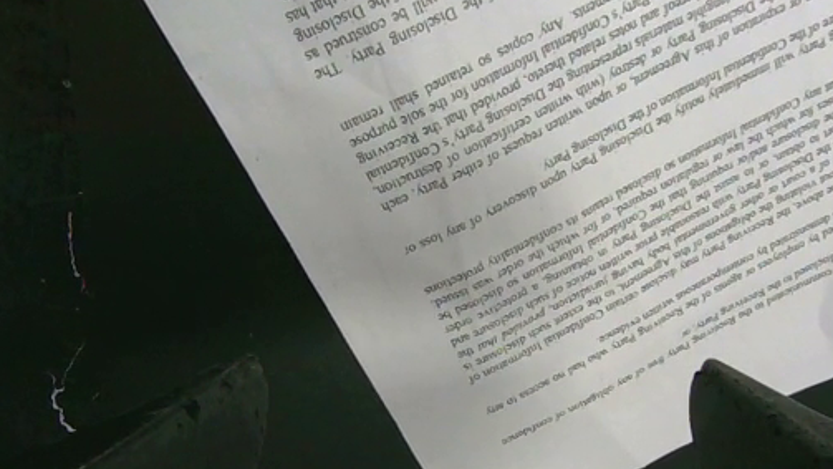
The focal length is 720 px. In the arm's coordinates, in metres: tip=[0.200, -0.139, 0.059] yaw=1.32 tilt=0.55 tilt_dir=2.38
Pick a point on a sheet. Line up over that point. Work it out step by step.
Sheet: at (615, 110)
Spot straight below the gripper: (429, 290)
Offset right in the picture ≈ 0.048 m
Offset up in the picture ≈ 0.044 m
Picture right, in the arm's axes = (cos(yaw), sin(yaw)) = (cos(1.32), sin(1.32)) = (0.248, 0.969)
Picture up, in the arm's axes = (-sin(yaw), cos(yaw)) = (-0.969, 0.248)
Move = offset right * picture right + offset up * picture up = 0.048 * (0.248, 0.969) + 0.044 * (-0.969, 0.248) = (-0.031, 0.057) m
New position = tip + move = (0.200, -0.139) + (-0.031, 0.057) = (0.169, -0.082) m
Length of the move = sqrt((-0.031)^2 + 0.057^2) = 0.065 m
Lined up before the move (within 0.02 m)? 0.065 >= 0.02, so no
